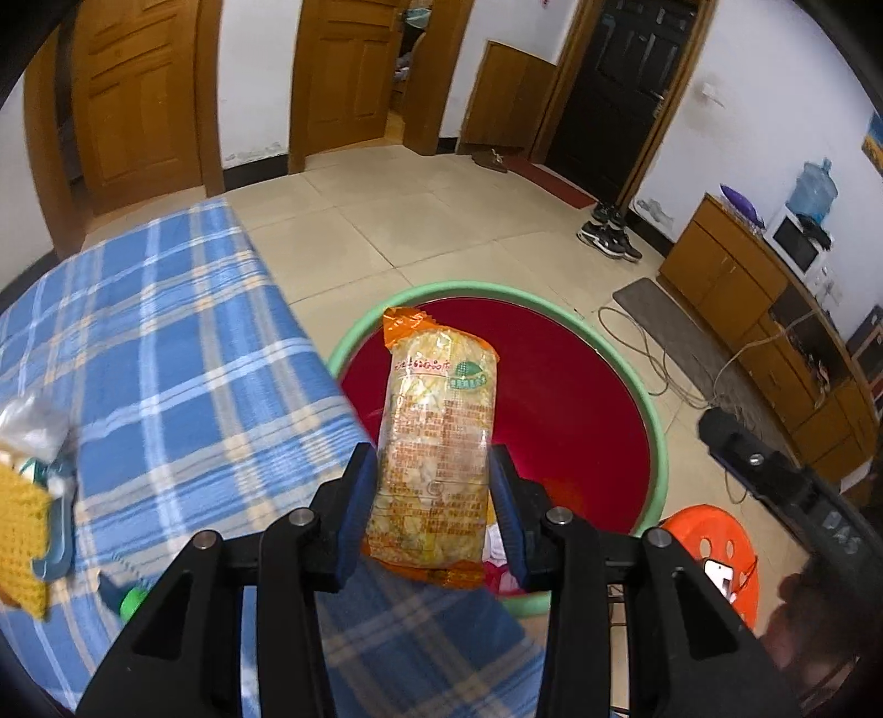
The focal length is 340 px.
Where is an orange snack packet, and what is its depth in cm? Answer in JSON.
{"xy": [427, 522], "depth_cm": 10.5}
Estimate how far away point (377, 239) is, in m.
1.21
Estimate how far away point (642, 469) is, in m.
0.20
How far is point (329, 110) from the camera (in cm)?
153.2
